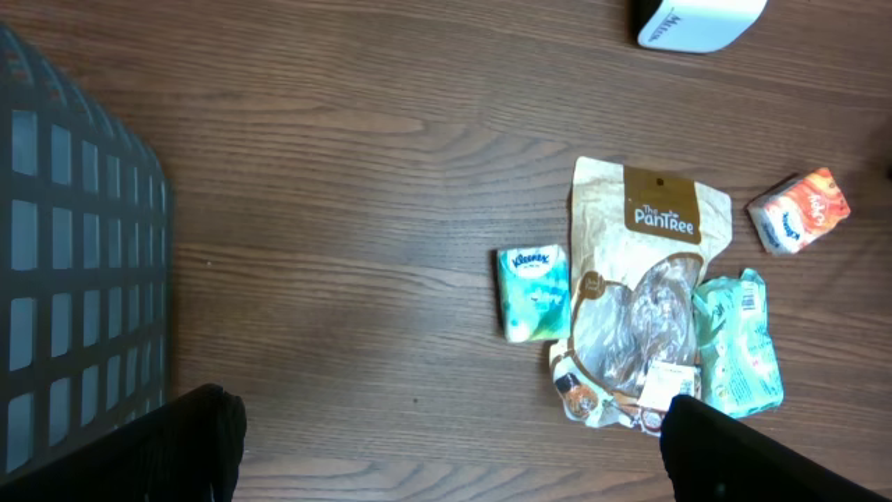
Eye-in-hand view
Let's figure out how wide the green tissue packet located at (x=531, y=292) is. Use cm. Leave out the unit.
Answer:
5.5
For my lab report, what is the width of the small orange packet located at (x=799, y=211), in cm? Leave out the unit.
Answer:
8.0
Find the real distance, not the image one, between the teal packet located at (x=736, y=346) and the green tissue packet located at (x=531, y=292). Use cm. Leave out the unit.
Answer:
19.6
